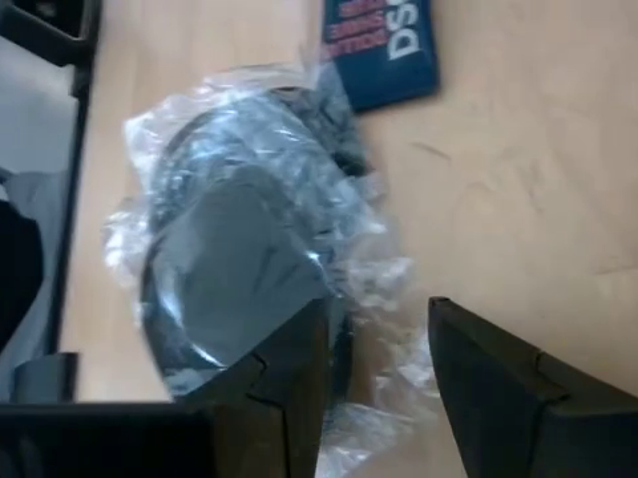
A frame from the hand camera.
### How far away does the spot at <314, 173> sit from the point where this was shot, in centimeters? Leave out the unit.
12.9

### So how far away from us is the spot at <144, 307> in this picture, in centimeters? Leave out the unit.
14.2

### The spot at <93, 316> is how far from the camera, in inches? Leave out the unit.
8.0

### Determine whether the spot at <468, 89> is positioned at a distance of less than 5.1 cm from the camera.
No.

